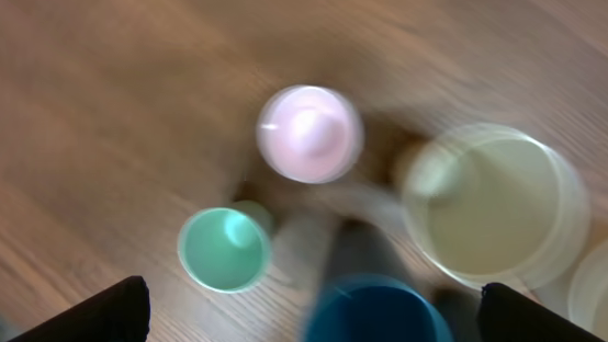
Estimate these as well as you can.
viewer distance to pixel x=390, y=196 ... 0.37 meters
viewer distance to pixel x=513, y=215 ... 0.25 meters
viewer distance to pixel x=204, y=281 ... 0.31 meters
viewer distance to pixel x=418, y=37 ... 0.35 meters
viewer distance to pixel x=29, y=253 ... 0.43 meters
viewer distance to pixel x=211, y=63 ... 0.37 meters
